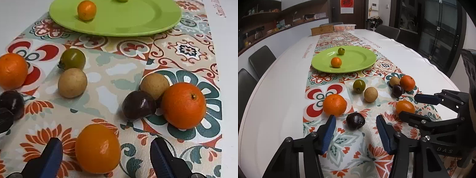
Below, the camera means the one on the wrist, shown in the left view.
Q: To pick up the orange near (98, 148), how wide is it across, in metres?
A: 0.032 metres
